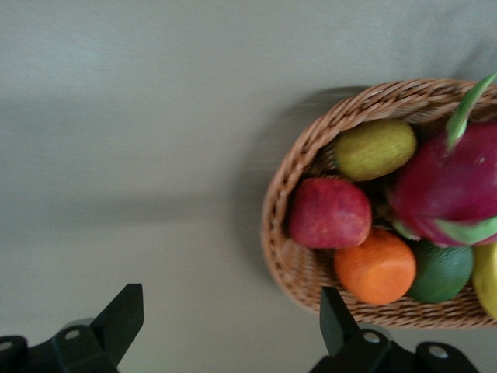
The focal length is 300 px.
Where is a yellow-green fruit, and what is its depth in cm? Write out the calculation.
Position in the image: (370, 151)
Edge pixels: (336, 160), (415, 137)
Apparent size = sqrt((415 - 336)^2 + (160 - 137)^2) = 82 px
Real size ≈ 6.3 cm
Depth = focal length * real size / apparent size = 300 * 6.3 / 82 = 23.0 cm
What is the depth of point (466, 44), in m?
0.276
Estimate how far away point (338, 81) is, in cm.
28.3
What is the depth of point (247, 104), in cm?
28.7
